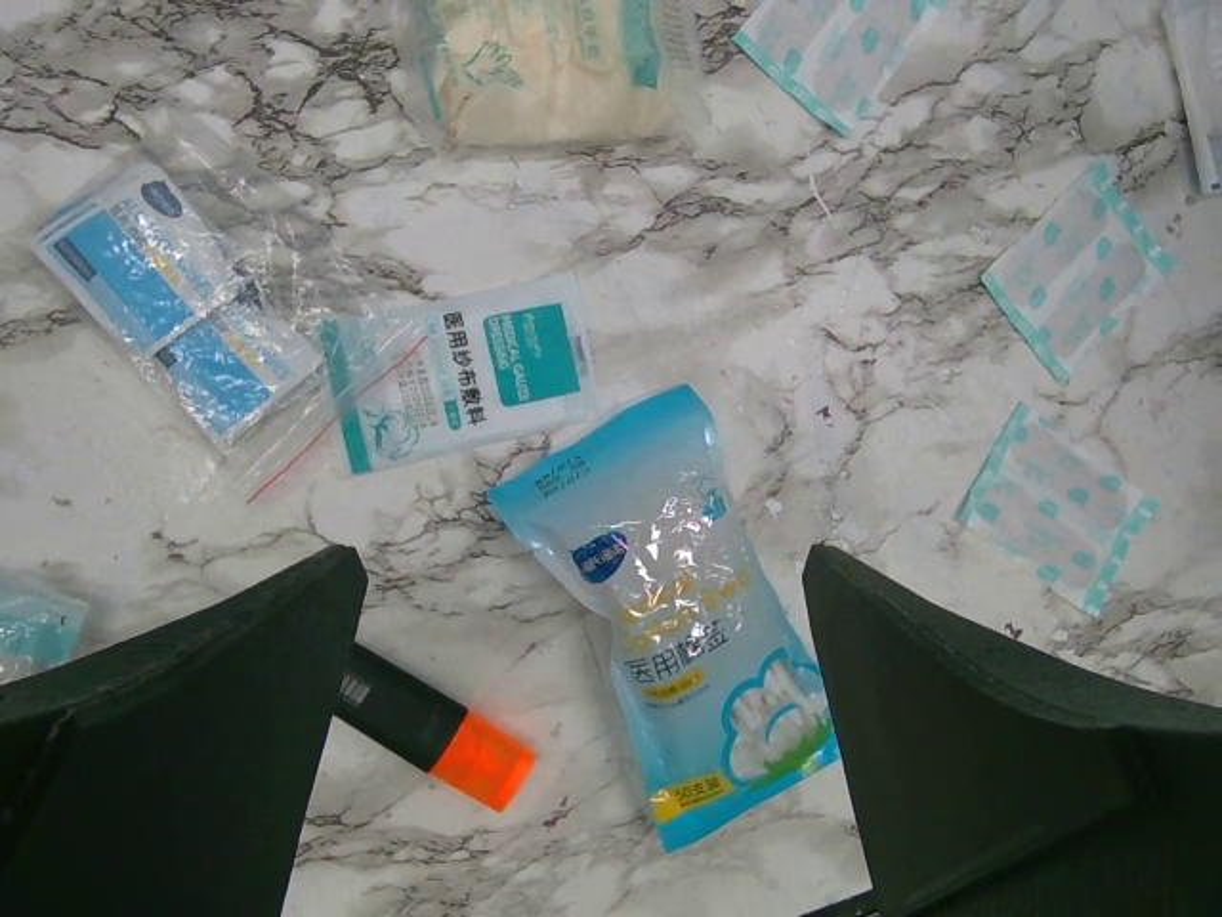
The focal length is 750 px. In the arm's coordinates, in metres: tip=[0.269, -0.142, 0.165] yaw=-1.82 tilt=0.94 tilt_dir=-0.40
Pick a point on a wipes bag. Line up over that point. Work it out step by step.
Wipes bag: at (625, 514)
Spot straight below the gripper: (526, 537)
Gap right in the picture ≈ 0.036 m
Gap up in the picture ≈ 0.008 m
Picture right, in the arm's axes = (cos(yaw), sin(yaw)) = (cos(-1.82), sin(-1.82)) = (-0.247, -0.969)
Picture up, in the arm's axes = (-sin(yaw), cos(yaw)) = (0.969, -0.247)
Move = gap right · picture right + gap up · picture up = 0.036 · (-0.247, -0.969) + 0.008 · (0.969, -0.247) = (-0.001, -0.037) m
Goal = tip + move = (0.269, -0.142) + (-0.001, -0.037) = (0.268, -0.179) m
Distance to move = √((-0.001)² + (-0.037)²) = 0.037 m
Lined up already (within 0.02 m)? 0.037 ≥ 0.02, so no
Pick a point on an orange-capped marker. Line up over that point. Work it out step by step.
Orange-capped marker: at (405, 715)
Spot straight below the gripper: (526, 537)
Gap right in the picture ≈ -0.043 m
Gap up in the picture ≈ -0.066 m
Picture right, in the arm's axes = (cos(yaw), sin(yaw)) = (cos(-1.82), sin(-1.82)) = (-0.247, -0.969)
Picture up, in the arm's axes = (-sin(yaw), cos(yaw)) = (0.969, -0.247)
Move = gap right · picture right + gap up · picture up = -0.043 · (-0.247, -0.969) + (-0.066) · (0.969, -0.247) = (-0.053, 0.058) m
Goal = tip + move = (0.269, -0.142) + (-0.053, 0.058) = (0.216, -0.084) m
Distance to move = √((-0.053)² + 0.058²) = 0.079 m
Lined up already (within 0.02 m)? 0.079 ≥ 0.02, so no
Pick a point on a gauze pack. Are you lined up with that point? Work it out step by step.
Gauze pack: at (1066, 281)
Spot straight below the gripper: (526, 537)
Gap right in the picture ≈ 0.254 m
Gap up in the picture ≈ 0.116 m
Picture right, in the arm's axes = (cos(yaw), sin(yaw)) = (cos(-1.82), sin(-1.82)) = (-0.247, -0.969)
Picture up, in the arm's axes = (-sin(yaw), cos(yaw)) = (0.969, -0.247)
Move = gap right · picture right + gap up · picture up = 0.254 · (-0.247, -0.969) + 0.116 · (0.969, -0.247) = (0.050, -0.275) m
Goal = tip + move = (0.269, -0.142) + (0.050, -0.275) = (0.319, -0.417) m
Distance to move = √(0.050² + (-0.275)²) = 0.280 m
Lined up (within 0.02 m)? 0.280 ≥ 0.02, so no
